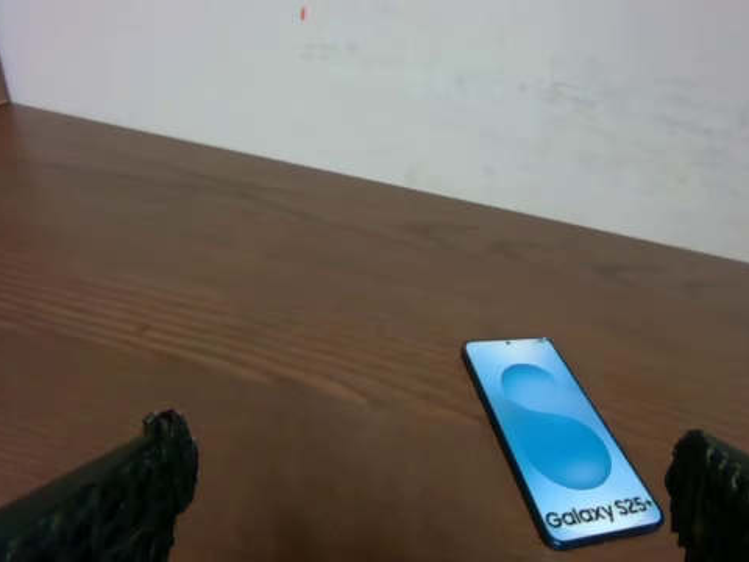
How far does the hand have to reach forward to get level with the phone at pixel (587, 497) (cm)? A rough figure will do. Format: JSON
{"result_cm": 13}
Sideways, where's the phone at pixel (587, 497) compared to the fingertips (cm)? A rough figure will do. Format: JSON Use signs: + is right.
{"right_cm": 9}
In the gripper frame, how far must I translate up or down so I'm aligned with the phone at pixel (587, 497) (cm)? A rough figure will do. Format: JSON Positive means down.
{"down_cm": 16}
